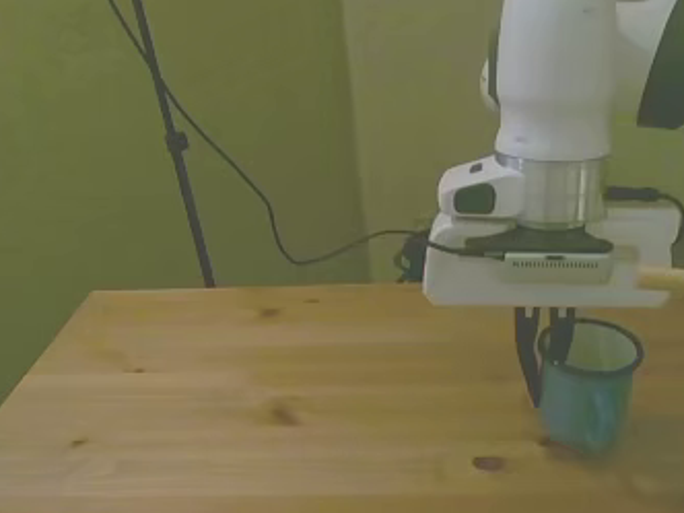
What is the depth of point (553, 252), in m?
0.64
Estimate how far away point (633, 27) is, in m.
0.62
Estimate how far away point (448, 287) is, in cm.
65.3
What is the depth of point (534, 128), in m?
0.58
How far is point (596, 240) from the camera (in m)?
0.63
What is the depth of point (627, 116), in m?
0.65
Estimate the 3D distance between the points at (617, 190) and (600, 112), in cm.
7.0
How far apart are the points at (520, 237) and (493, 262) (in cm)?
2.9
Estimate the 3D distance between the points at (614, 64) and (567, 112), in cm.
5.0
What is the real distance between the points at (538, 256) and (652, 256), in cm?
8.9
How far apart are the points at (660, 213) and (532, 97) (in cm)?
14.5
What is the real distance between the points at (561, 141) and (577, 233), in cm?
7.9
